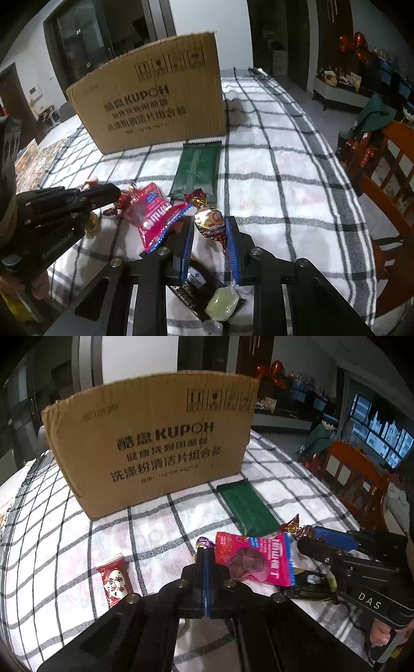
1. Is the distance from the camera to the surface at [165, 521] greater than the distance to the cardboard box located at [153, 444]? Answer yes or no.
yes
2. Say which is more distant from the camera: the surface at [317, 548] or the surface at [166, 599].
surface at [317, 548]
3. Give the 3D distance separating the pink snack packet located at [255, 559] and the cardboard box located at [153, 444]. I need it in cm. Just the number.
13.5
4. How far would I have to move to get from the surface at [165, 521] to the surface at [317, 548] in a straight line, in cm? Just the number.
15.2
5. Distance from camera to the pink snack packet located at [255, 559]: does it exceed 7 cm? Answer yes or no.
yes
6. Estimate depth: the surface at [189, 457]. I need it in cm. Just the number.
16.5
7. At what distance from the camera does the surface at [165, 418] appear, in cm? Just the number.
11.7
